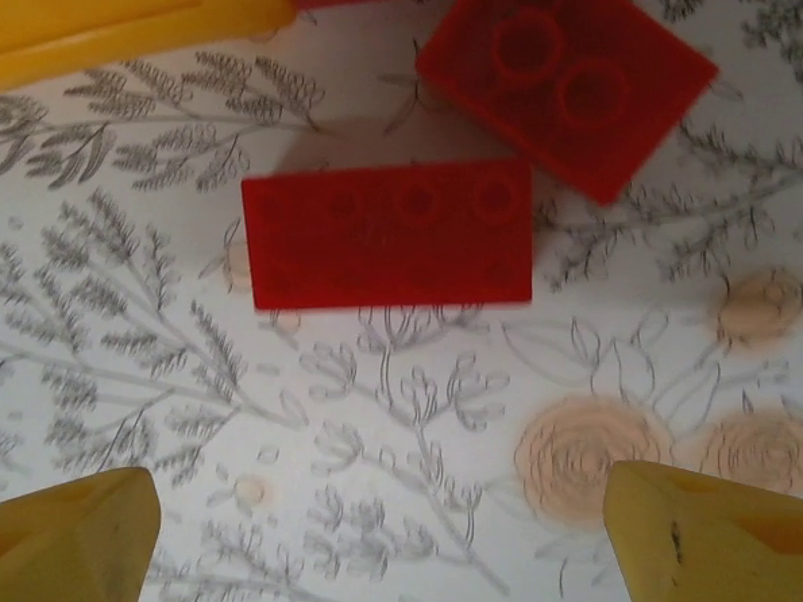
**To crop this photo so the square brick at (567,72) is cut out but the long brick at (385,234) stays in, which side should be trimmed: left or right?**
right

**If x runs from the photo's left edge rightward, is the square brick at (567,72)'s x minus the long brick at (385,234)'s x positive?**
yes

